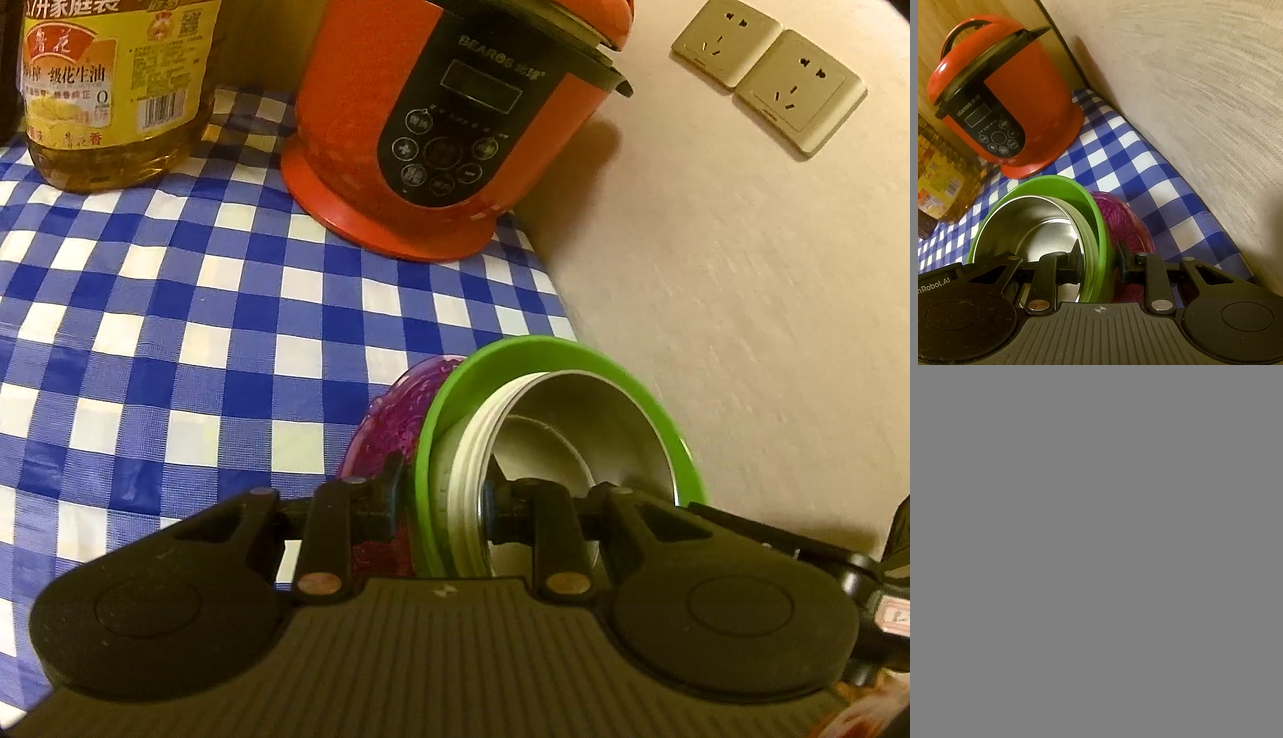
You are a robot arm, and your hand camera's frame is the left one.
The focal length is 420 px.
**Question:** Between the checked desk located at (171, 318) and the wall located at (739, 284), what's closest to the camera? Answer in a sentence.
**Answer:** The closer one is the checked desk.

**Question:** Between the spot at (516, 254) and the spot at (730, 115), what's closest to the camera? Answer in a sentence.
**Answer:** The closer one is the spot at (730, 115).

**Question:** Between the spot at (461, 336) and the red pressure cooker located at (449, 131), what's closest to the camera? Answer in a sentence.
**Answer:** The closer one is the red pressure cooker located at (449, 131).

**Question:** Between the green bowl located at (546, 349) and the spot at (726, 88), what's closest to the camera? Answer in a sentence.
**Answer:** The closer one is the green bowl located at (546, 349).

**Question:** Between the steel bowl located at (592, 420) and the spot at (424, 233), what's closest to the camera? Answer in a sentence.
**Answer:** The closer one is the steel bowl located at (592, 420).

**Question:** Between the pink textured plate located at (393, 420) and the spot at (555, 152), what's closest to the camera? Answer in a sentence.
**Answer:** The closer one is the pink textured plate located at (393, 420).

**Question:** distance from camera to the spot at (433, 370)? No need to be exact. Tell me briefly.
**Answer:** 184 mm or so.

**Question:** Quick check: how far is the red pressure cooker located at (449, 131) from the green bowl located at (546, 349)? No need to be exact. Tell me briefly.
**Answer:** Best guess: 137 mm.

